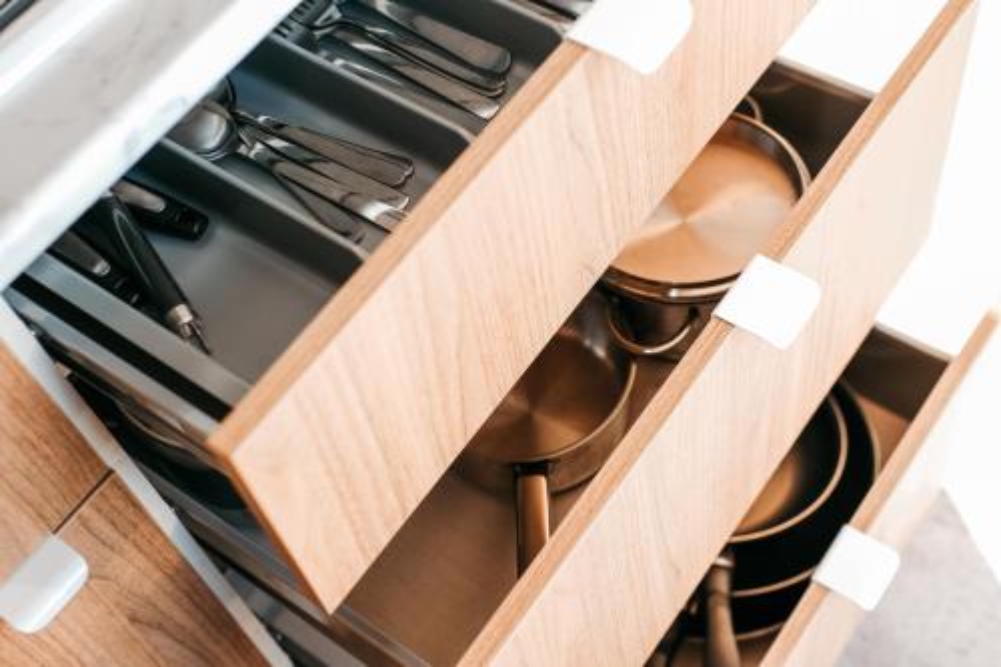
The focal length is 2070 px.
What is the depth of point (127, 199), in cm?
142.4
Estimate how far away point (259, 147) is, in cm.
147.0
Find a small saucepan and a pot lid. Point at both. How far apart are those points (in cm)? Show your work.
Small saucepan: at (555, 423), depth ≈ 176.8 cm
Pot lid: at (717, 209), depth ≈ 175.1 cm
Offset across the image ≈ 22.8 cm
Depth offset = 176.8 - 175.1 = 1.7 cm
Total distance = √(offset across the image² + depth offset²) = √(22.8² + 1.7²) = 22.9 cm
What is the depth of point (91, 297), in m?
1.323
